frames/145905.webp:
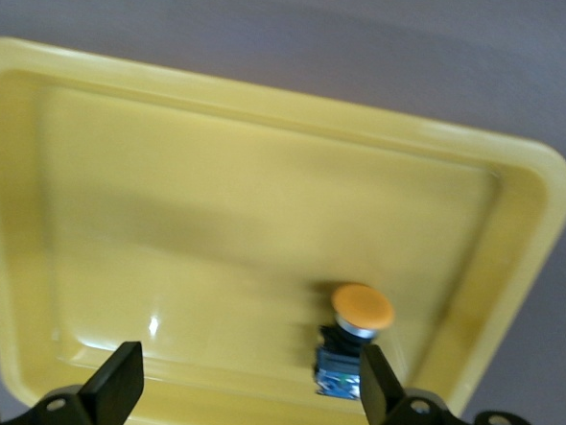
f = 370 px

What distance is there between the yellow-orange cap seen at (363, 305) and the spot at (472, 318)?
7.5 centimetres
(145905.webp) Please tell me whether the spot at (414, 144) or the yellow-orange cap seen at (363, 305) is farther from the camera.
the yellow-orange cap seen at (363, 305)
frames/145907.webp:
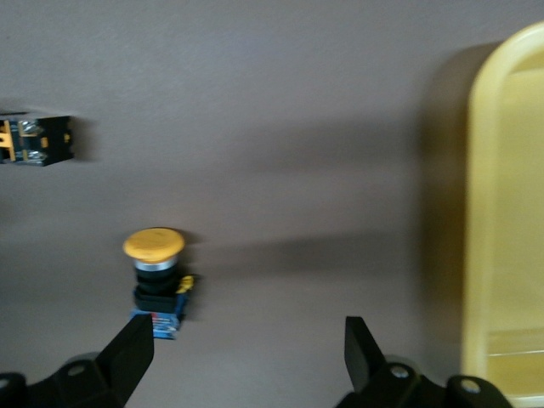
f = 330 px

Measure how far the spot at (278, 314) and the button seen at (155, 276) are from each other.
10.2 centimetres
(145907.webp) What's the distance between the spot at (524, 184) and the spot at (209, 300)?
24.3 centimetres
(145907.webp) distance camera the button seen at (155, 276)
22.3 centimetres
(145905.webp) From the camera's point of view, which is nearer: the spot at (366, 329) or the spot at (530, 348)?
the spot at (366, 329)
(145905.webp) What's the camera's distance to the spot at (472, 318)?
24.4 centimetres
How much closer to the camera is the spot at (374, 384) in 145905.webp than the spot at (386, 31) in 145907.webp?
7.6 centimetres
